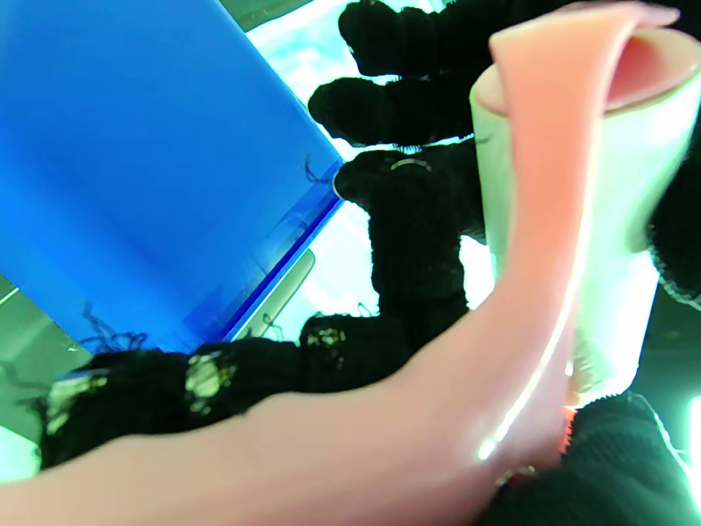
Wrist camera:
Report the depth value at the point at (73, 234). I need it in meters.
Roughly 0.203 m.
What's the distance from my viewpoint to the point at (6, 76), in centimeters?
Around 18.7 cm.
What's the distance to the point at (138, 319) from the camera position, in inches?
I'd estimate 8.7 in.
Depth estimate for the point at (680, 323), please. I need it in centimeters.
About 228.0 cm.
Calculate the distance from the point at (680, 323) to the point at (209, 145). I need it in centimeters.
~293.4 cm
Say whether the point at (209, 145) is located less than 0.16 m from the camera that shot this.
no
